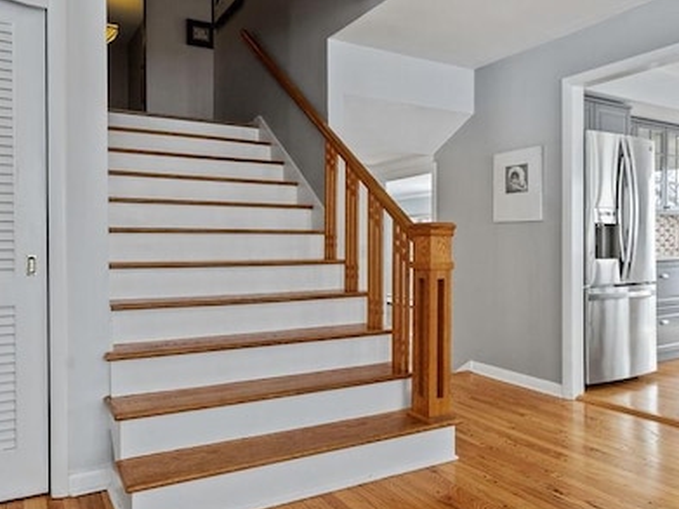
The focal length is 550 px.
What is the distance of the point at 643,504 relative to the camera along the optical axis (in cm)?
230

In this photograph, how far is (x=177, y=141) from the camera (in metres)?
4.01

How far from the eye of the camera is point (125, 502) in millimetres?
2016

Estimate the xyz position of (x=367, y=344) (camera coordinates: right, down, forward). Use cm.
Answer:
(15, 49, 302)

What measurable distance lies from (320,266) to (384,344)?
25.9 inches

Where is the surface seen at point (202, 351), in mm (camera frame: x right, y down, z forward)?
(-633, 447, 2517)

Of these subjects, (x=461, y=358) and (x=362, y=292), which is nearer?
(x=362, y=292)

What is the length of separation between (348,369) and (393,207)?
89 centimetres

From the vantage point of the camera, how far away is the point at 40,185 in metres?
2.30

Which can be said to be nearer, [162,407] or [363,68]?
[162,407]

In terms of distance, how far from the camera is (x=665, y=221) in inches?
245

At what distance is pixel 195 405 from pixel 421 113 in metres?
2.99

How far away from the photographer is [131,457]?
7.12 ft

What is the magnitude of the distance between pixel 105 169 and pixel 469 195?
3.08 m

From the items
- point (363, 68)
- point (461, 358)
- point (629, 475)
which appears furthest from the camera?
point (461, 358)

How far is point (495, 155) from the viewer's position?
4373mm

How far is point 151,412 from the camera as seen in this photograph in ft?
7.15

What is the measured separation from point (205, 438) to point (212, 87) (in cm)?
521

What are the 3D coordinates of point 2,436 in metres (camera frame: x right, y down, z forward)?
(-1.38, 0.75, 2.21)

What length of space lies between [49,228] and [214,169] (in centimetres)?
173

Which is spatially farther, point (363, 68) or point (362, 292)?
point (363, 68)

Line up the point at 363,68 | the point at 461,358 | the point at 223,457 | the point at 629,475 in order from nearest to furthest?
the point at 223,457 < the point at 629,475 < the point at 363,68 < the point at 461,358

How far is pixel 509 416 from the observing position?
3.46 metres
